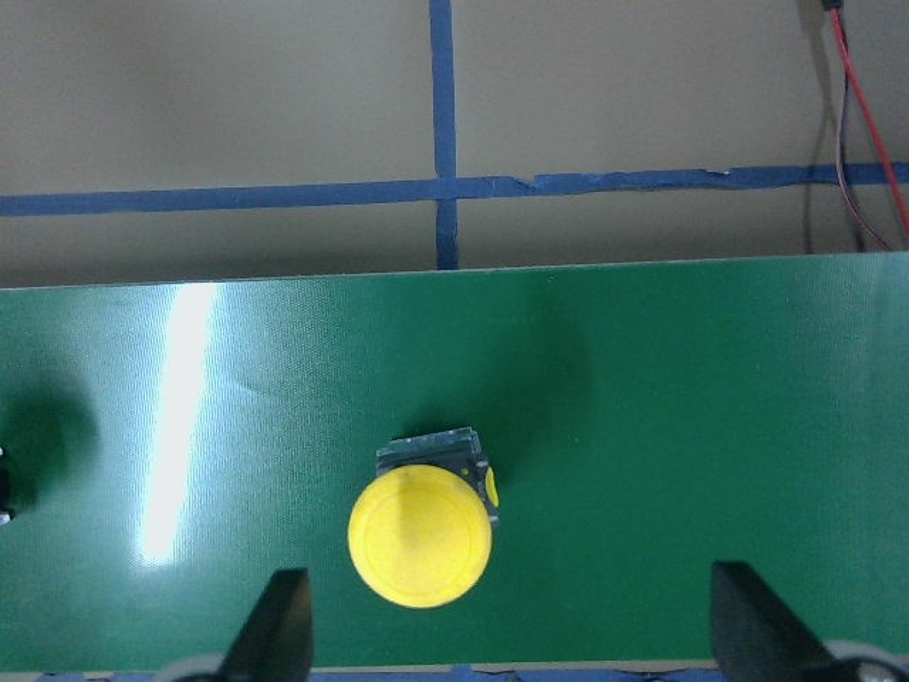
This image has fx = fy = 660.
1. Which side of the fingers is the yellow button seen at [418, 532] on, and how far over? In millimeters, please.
left 24mm
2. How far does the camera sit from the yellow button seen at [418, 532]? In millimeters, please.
roughly 196mm
